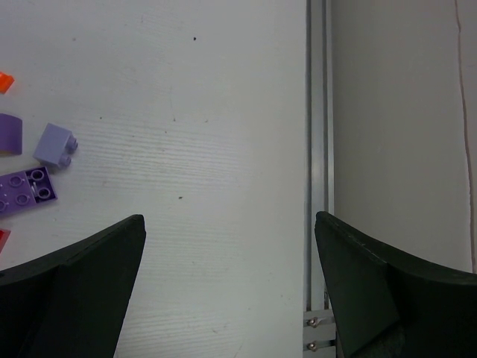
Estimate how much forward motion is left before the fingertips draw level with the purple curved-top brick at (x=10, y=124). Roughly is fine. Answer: Approx. 12 centimeters.
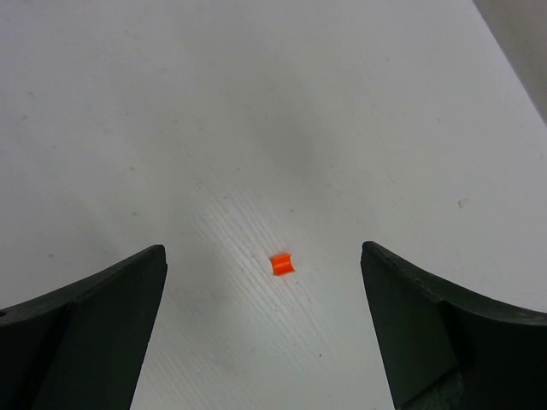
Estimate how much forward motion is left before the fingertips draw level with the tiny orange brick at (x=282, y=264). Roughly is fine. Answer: Approx. 7 centimeters.
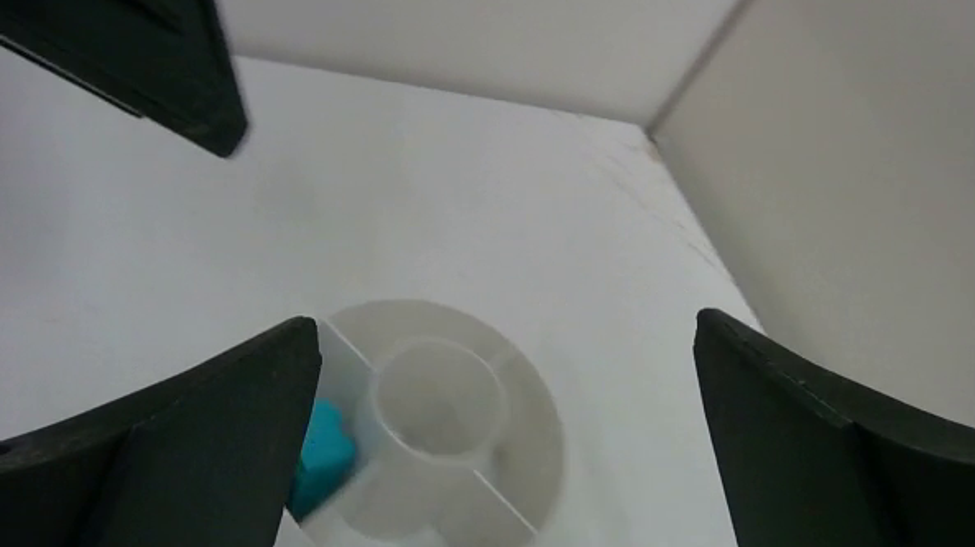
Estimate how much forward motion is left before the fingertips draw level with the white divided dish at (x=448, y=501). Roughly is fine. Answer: Approx. 2 centimeters.
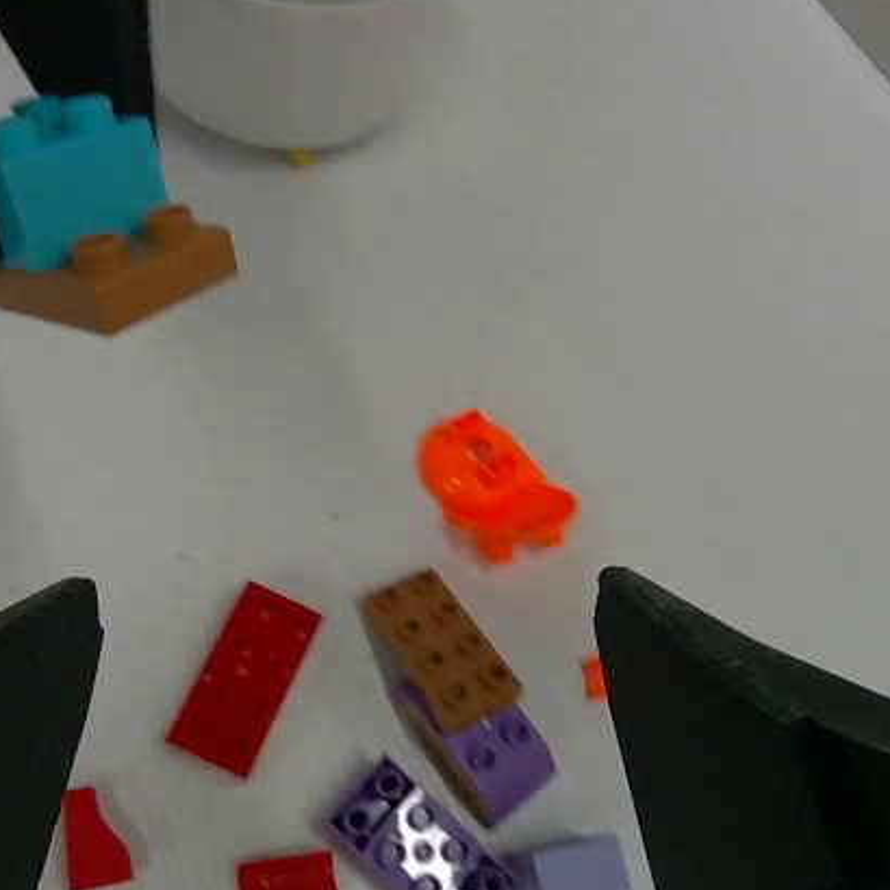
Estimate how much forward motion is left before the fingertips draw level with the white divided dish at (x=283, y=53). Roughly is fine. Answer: Approx. 28 centimeters.
